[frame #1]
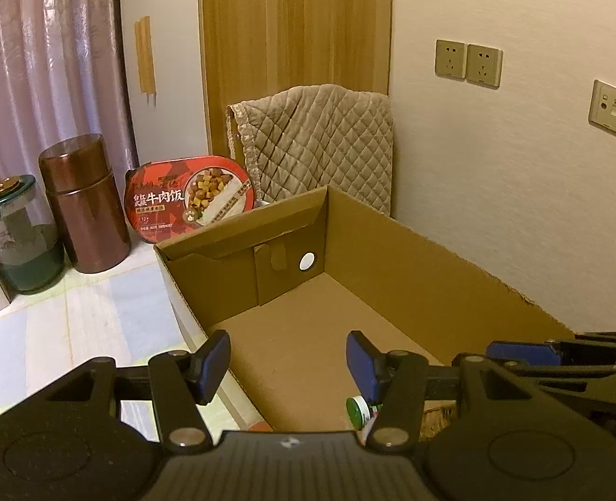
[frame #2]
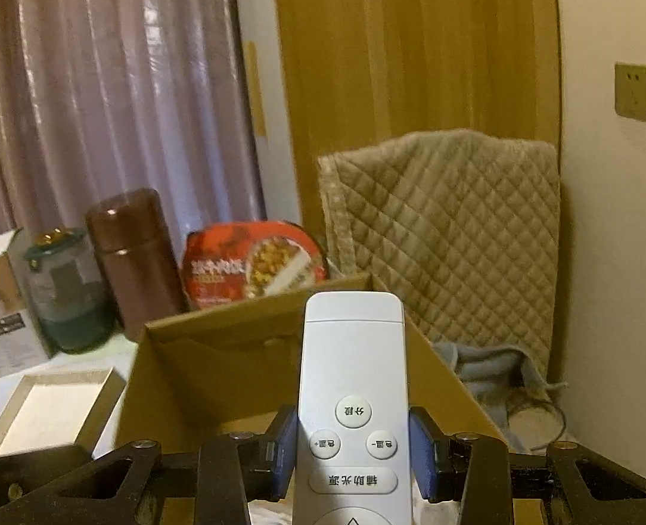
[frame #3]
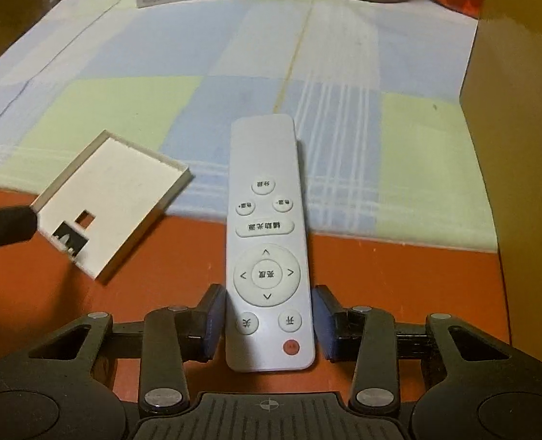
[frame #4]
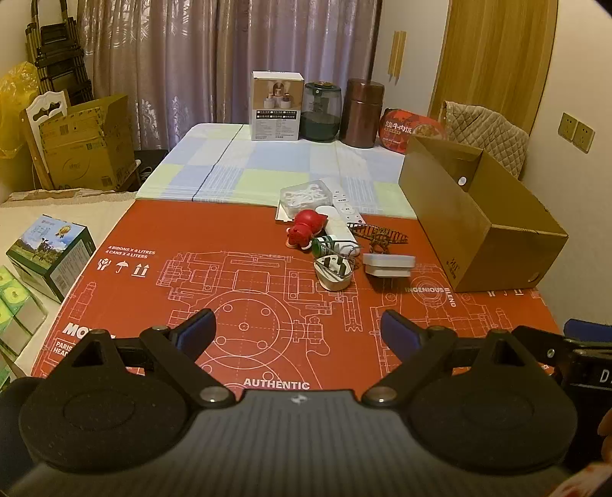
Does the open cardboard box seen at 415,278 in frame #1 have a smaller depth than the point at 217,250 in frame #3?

No

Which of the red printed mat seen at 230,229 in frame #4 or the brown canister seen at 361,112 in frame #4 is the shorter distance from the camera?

The red printed mat

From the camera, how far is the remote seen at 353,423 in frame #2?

12.8 cm

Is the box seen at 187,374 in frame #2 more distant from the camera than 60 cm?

No

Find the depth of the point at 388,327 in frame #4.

12.7 cm

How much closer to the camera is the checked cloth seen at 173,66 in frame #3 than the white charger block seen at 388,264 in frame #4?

6.3 cm

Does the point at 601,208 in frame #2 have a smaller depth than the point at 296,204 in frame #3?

No

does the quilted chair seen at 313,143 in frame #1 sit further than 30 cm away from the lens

Yes

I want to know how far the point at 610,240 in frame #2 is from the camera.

65.6 cm

